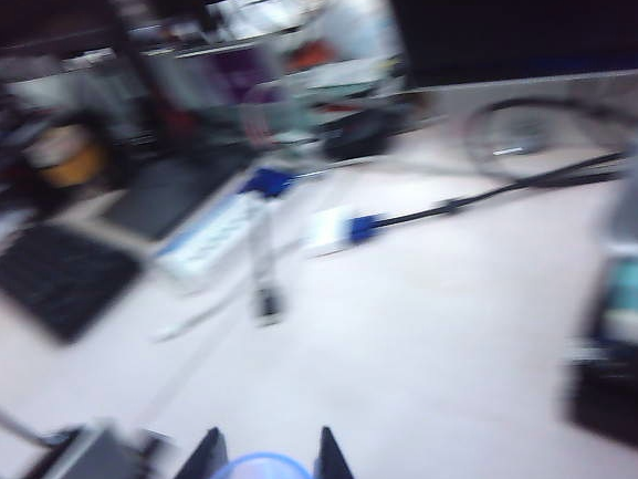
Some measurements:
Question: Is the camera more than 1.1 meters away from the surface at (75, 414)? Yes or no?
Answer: no

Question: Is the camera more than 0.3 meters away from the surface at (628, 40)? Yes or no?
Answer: no

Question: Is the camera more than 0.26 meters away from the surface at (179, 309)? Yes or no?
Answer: yes

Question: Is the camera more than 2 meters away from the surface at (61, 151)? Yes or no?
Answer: no

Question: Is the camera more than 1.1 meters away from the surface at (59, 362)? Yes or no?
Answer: no

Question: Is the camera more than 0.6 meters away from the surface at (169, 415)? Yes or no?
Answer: no

